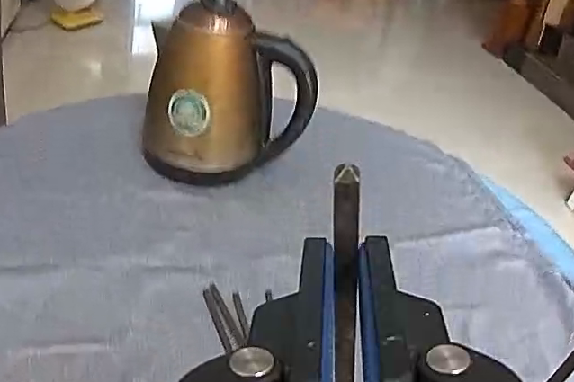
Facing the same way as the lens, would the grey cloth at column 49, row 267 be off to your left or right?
left

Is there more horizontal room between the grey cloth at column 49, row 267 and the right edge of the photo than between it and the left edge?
yes

